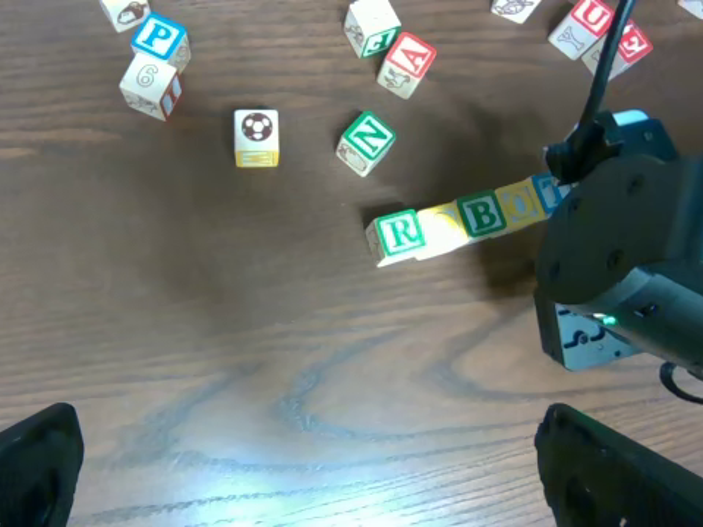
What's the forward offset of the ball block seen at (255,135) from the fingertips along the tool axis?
258 mm more.
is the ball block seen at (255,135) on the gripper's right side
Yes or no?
no
